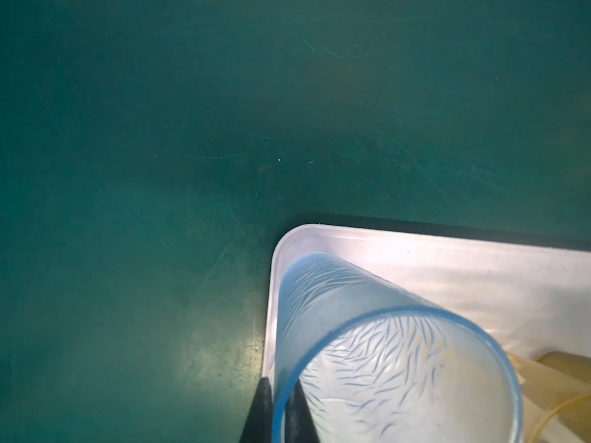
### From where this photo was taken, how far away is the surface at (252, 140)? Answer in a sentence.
It's roughly 22.2 cm from the lens.

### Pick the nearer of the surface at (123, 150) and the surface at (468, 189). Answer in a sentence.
The surface at (123, 150) is closest.

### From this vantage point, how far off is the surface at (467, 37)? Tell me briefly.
Depth: 24.5 cm.

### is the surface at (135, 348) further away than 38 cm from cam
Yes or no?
No

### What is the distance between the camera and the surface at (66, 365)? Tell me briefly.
About 20.2 cm.

